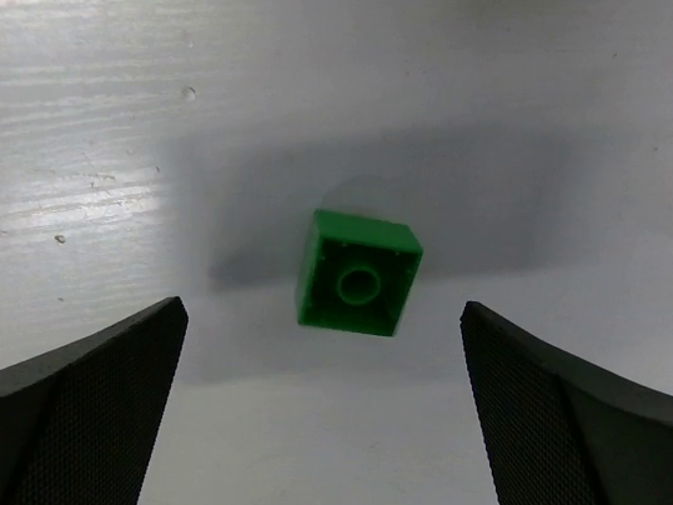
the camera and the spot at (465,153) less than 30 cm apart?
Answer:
yep
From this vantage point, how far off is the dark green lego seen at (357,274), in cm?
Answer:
It's 15.8 cm away.
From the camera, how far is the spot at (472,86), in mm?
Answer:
Depth: 147 mm.
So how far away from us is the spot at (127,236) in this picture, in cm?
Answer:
That's 15.9 cm.
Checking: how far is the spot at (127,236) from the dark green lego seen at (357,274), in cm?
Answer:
My estimate is 7.6 cm.
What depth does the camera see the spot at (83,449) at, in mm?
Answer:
93 mm or so.
